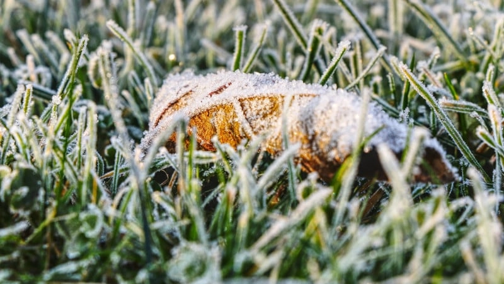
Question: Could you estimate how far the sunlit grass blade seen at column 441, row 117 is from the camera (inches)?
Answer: 7.4 in.

